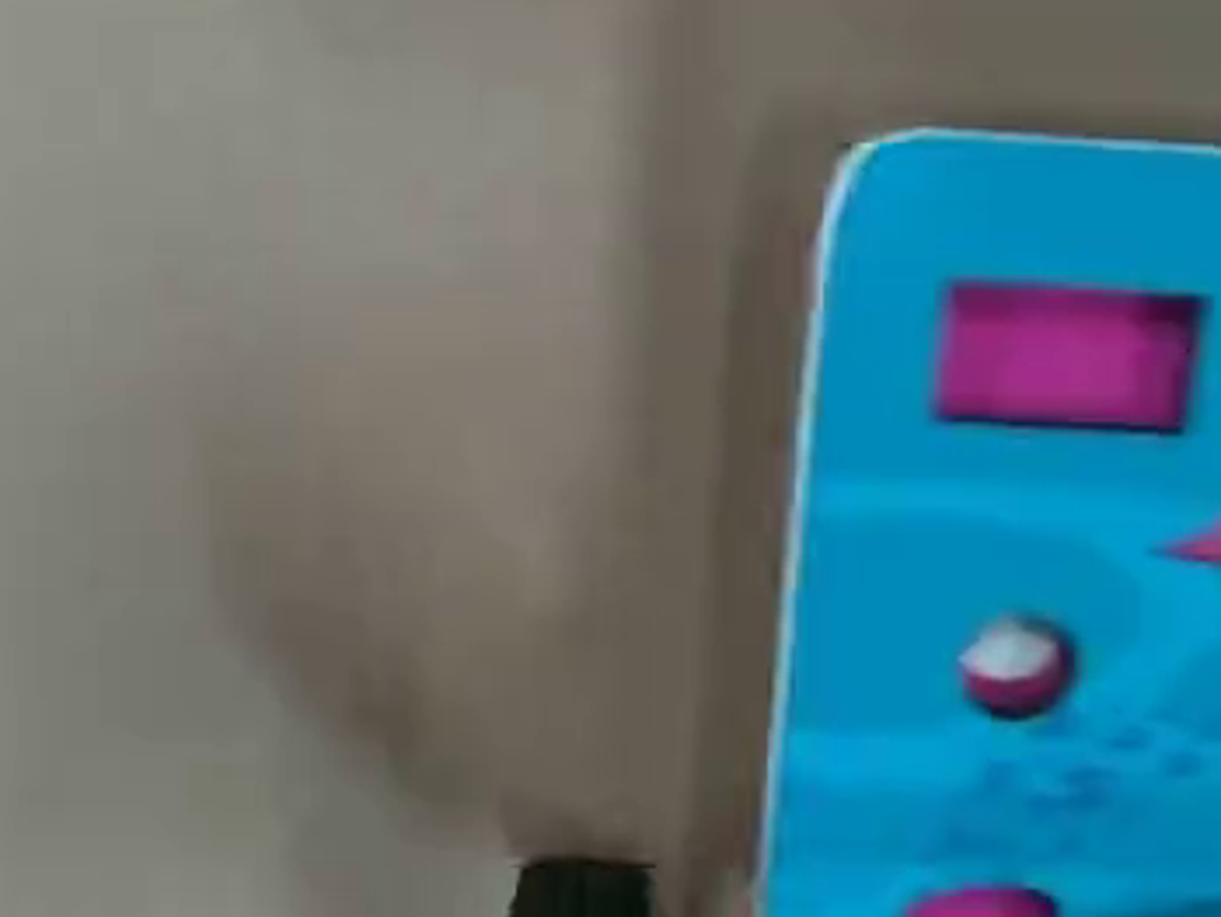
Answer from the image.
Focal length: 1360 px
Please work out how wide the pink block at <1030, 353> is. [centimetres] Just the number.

1.3

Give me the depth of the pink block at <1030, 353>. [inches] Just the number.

5.2

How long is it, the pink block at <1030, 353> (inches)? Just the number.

1.0

